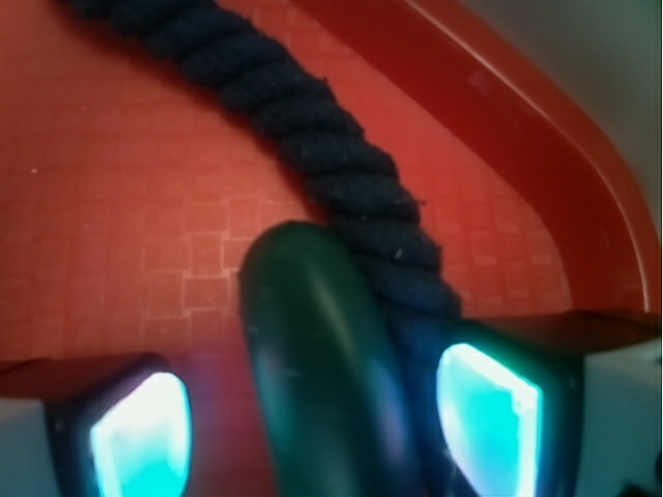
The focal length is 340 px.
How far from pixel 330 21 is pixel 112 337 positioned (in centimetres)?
9.9

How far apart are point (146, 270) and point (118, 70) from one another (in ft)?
0.18

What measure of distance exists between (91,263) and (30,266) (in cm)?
1.5

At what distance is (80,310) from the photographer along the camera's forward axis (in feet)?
0.25

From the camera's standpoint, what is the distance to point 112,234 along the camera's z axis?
0.258ft

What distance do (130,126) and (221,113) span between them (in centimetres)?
2.3

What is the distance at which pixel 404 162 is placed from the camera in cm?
9.0

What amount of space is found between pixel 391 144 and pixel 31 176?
9.1cm

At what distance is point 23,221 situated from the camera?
7.7cm

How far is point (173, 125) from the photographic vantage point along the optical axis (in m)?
0.09

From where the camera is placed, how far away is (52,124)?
0.266 ft

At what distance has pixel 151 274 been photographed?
7.8 cm

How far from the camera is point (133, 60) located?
0.09 m

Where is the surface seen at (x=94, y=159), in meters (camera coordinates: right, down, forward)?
(-0.054, -0.023, 0.081)

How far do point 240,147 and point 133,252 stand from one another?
36mm

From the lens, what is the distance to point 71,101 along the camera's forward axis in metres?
0.08

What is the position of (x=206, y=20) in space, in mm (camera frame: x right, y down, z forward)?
(-26, -56, 78)

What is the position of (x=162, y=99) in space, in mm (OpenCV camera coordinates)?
(-39, -39, 85)
